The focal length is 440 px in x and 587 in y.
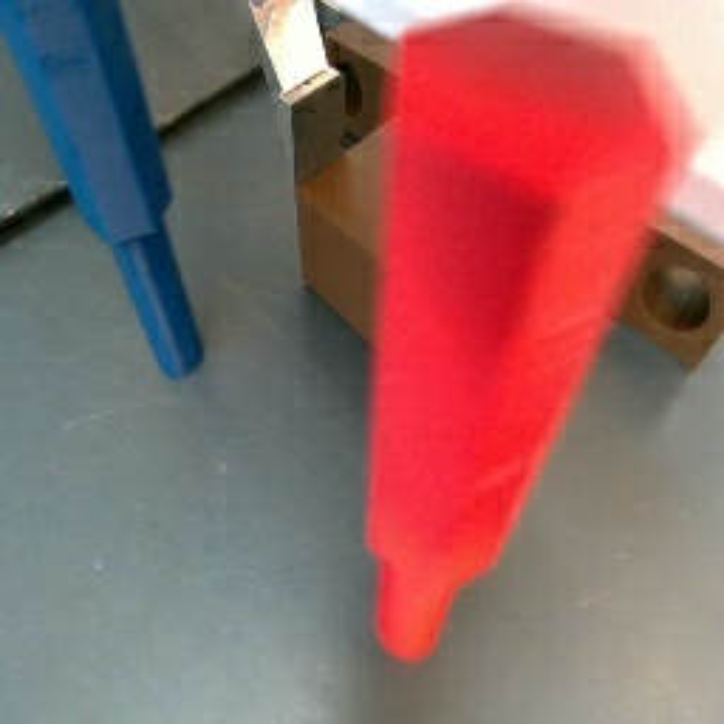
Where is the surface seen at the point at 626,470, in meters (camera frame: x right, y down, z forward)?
(0.081, 0.024, 0.131)

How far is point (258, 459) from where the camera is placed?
0.434 ft

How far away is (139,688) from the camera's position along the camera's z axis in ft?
0.337

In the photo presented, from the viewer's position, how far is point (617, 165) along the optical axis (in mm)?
29

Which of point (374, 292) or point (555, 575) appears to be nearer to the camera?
point (555, 575)

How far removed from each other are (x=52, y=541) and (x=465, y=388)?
0.127m

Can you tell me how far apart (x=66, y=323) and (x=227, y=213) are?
0.229 feet

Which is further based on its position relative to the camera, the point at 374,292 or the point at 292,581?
the point at 374,292

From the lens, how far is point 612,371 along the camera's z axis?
149mm

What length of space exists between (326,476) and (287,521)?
1.5cm

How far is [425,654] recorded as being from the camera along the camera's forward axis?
0.106m

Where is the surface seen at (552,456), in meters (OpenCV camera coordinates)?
(0.060, 0.021, 0.133)

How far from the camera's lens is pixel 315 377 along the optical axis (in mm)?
148

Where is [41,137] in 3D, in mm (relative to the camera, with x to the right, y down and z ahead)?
(-130, -71, 183)

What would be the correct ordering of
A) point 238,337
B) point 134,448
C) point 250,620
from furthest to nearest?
point 238,337
point 134,448
point 250,620

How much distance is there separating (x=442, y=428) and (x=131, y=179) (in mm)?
92

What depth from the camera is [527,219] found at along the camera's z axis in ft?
0.098

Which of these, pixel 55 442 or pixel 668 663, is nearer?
pixel 668 663

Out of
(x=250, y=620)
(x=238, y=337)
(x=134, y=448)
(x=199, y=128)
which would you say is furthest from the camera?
(x=199, y=128)

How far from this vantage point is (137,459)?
132 millimetres

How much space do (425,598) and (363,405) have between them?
0.235ft

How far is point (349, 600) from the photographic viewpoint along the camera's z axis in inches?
4.44
